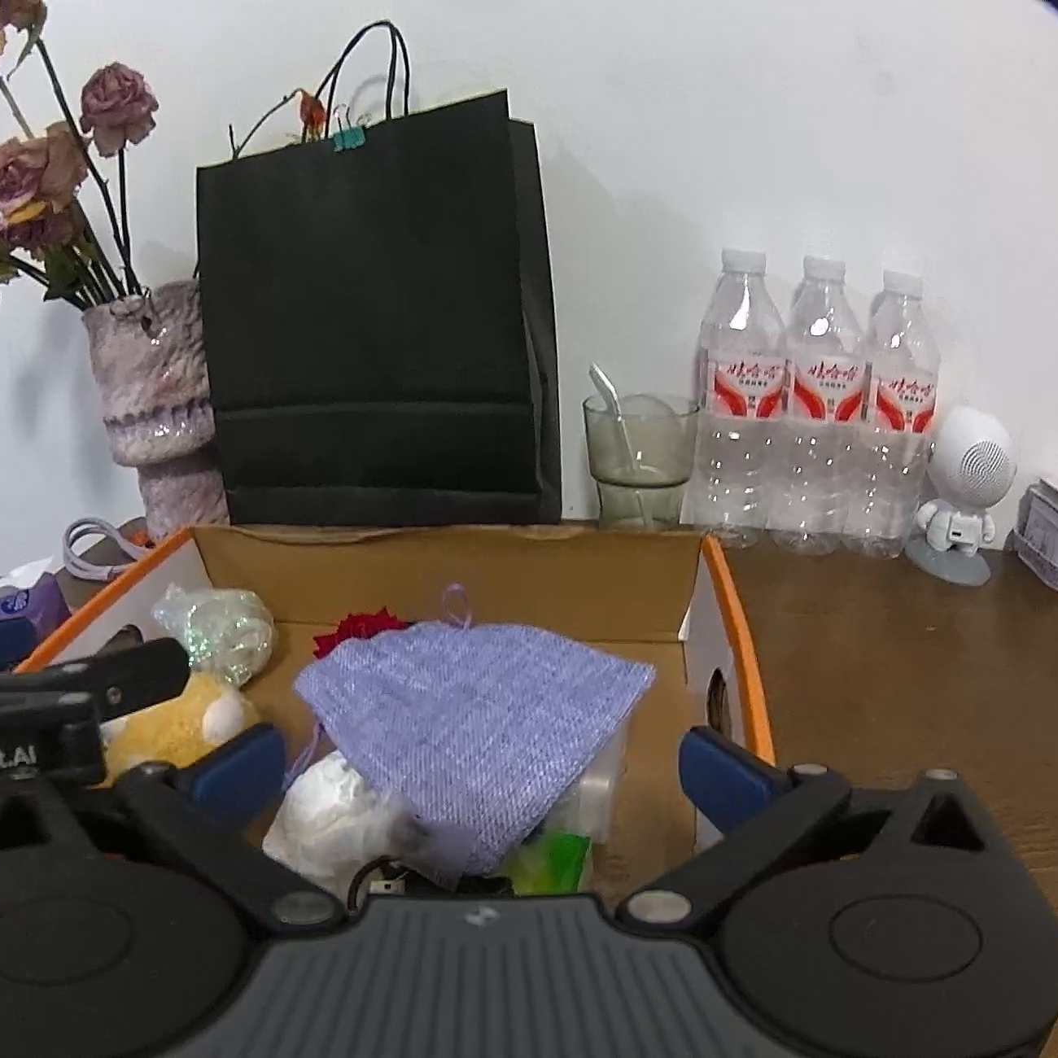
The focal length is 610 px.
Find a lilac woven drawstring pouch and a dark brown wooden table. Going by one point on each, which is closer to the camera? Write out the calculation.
Lilac woven drawstring pouch: at (474, 717), depth ~ 22.4 cm
Dark brown wooden table: at (930, 692), depth ~ 27.8 cm
Depths: 22.4 < 27.8
Closer to the camera: lilac woven drawstring pouch
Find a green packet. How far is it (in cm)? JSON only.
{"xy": [552, 863], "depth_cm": 19.7}
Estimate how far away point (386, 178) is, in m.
0.321
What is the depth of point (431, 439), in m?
0.395
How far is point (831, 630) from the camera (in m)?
0.342
